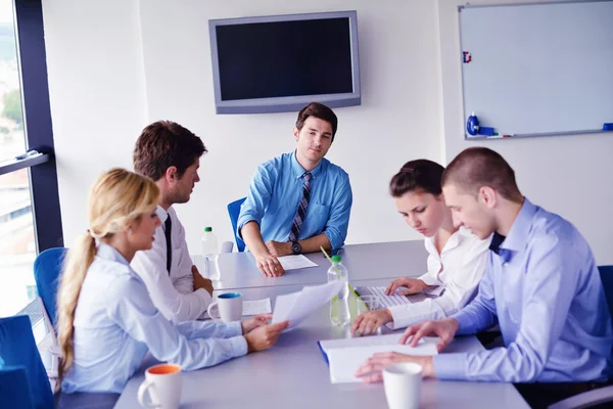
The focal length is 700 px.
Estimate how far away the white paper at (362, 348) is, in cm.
193.6
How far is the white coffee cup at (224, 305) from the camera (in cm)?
232.0
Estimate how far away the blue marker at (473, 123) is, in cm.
522.7
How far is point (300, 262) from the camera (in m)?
3.240
